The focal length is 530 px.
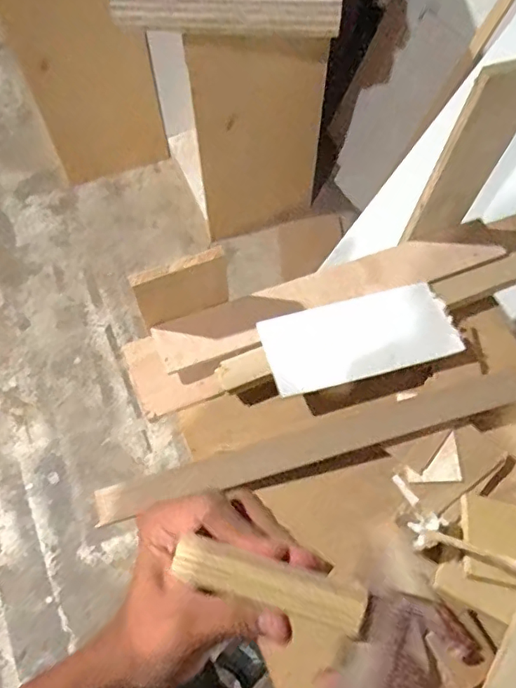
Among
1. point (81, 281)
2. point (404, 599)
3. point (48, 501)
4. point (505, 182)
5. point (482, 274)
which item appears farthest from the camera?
point (81, 281)

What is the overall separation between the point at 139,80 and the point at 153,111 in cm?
15.1

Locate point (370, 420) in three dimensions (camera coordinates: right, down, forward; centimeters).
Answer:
(16.1, 10.9, 76.1)

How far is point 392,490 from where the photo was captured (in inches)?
26.94

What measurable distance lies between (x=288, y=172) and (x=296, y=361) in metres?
1.052

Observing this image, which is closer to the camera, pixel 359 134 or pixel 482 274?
pixel 482 274

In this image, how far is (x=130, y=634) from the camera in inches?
11.13

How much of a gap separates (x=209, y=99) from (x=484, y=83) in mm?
882

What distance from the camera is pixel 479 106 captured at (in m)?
0.628

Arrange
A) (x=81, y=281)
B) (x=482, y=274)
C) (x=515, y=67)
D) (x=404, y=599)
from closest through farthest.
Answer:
(x=404, y=599) < (x=515, y=67) < (x=482, y=274) < (x=81, y=281)

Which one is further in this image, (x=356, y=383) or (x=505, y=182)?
(x=505, y=182)

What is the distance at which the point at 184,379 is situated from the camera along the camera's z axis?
766 mm

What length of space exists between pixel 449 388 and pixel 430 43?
47.43 inches

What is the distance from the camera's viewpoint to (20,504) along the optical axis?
147.7 cm

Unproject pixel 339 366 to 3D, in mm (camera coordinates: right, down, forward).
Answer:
(115, 31, 748)

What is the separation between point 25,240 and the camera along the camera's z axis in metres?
1.835

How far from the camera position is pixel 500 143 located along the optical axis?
0.723 metres

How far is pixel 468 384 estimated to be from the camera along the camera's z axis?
763 mm

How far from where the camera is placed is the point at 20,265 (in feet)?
5.900

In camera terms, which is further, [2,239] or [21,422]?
[2,239]

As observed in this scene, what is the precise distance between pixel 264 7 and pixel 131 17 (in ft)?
0.912

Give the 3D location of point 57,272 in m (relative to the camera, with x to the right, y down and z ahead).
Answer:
(-0.674, -0.242, 1.794)

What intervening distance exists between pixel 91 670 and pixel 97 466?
132.5 centimetres
